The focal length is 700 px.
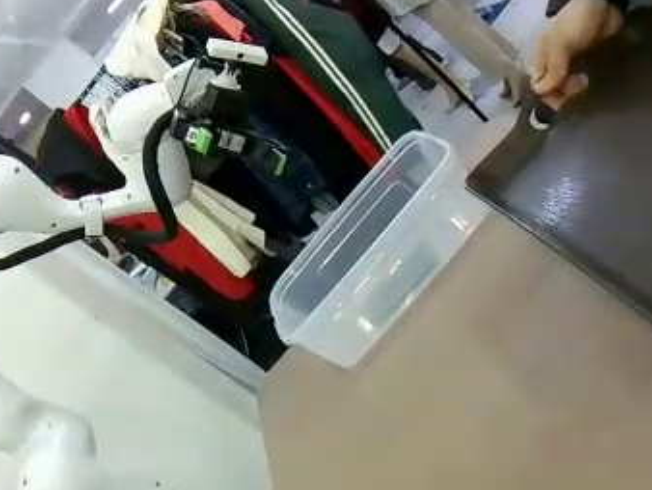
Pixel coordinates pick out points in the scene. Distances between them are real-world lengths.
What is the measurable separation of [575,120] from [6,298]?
5.719 ft

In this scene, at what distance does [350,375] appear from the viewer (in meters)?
0.900

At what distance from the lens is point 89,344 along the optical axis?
201.8 cm

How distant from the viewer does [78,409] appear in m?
2.014

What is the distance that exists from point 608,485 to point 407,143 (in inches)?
24.57

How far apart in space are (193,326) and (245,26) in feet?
3.830

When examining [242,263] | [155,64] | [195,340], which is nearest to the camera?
[155,64]

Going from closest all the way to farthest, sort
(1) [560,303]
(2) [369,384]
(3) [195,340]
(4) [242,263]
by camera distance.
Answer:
(1) [560,303] → (2) [369,384] → (4) [242,263] → (3) [195,340]

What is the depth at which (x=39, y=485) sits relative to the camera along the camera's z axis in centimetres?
88.9

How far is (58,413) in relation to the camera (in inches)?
39.04

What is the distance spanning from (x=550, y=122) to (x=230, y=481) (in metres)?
1.814

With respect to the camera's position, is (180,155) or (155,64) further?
(155,64)

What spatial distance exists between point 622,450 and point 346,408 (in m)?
0.435

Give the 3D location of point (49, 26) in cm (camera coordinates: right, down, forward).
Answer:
(-226.7, -186.5, 530.3)

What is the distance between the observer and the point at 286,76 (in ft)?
6.365

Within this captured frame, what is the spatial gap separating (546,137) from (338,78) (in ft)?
4.089

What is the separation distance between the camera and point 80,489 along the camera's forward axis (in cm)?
91.5

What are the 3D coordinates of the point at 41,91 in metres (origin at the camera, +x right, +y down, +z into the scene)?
(-2.703, -1.523, 6.221)

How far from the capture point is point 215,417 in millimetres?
2165

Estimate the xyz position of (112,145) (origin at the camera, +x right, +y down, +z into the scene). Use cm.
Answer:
(-30.1, -14.6, 95.7)

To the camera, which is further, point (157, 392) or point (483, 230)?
point (157, 392)

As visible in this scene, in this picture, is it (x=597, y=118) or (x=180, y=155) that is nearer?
(x=597, y=118)

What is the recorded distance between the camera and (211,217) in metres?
2.109
